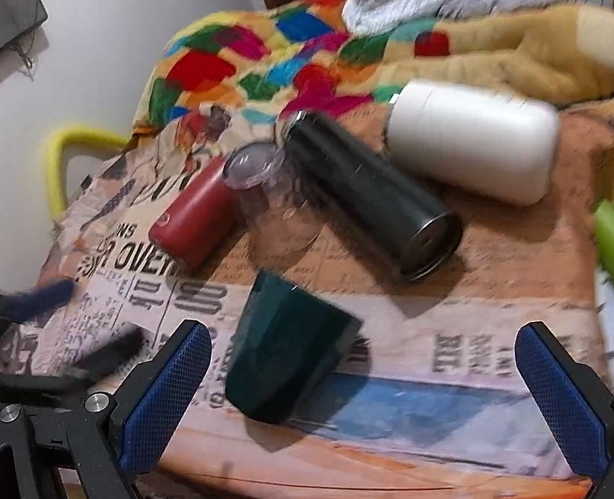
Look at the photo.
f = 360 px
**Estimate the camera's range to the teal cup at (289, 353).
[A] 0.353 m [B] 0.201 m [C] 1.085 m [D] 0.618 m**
[B]

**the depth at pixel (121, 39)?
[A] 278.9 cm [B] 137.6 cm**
[B]

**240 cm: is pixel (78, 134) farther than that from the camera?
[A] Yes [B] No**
[B]

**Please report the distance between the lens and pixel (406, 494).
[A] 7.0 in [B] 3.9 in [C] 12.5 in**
[A]

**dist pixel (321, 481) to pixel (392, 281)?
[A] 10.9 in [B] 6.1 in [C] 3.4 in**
[B]

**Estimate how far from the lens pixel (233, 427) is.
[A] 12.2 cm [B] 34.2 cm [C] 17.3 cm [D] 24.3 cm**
[D]

